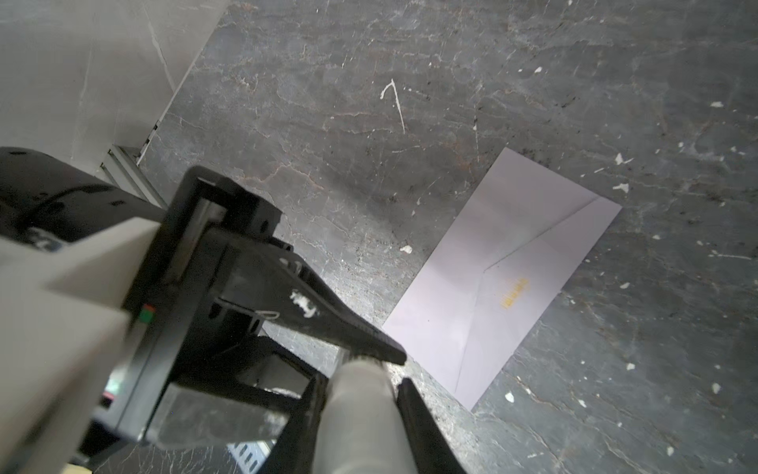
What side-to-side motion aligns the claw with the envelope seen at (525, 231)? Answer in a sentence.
With respect to the gripper tips, the lateral displacement of the envelope is 0.159 meters right.
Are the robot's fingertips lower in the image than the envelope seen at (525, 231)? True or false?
True.
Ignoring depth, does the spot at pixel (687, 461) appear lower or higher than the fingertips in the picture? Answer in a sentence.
In the picture, the spot at pixel (687, 461) appears lower than the fingertips.
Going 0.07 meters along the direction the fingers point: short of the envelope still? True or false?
True
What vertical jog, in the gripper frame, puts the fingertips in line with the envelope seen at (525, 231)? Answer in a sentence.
The TCP, moving up or down in gripper coordinates to center on the envelope seen at (525, 231), needs to go 0.022 meters down.
